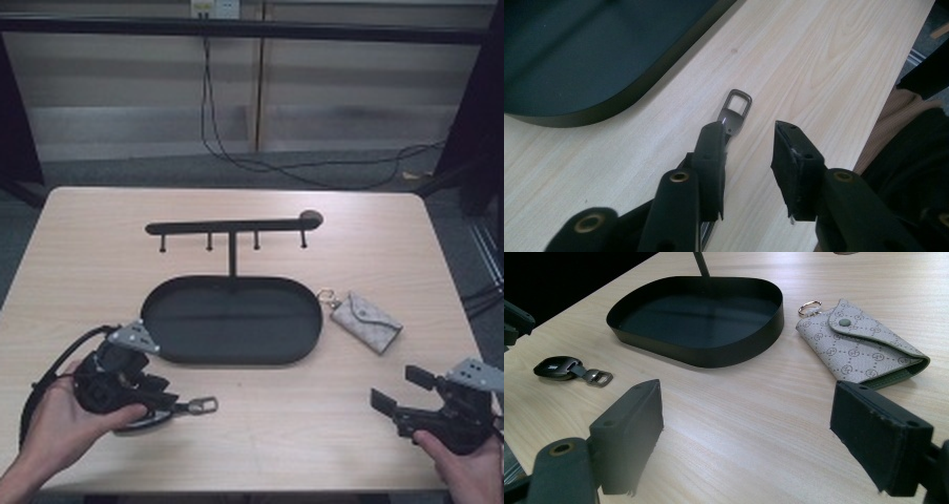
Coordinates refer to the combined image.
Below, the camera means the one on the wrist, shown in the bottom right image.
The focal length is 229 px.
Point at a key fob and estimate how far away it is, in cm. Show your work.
Position in the image: (556, 367)
Edge pixels: (572, 378), (575, 358)
Apparent size = sqrt((575 - 572)^2 + (378 - 358)^2) = 20 px
True size ≈ 2.9 cm
Depth = focal length * true size / apparent size = 229 * 2.9 / 20 = 33.2 cm
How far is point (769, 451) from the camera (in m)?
0.176
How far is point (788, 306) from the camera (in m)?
0.308
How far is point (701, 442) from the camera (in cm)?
19.7
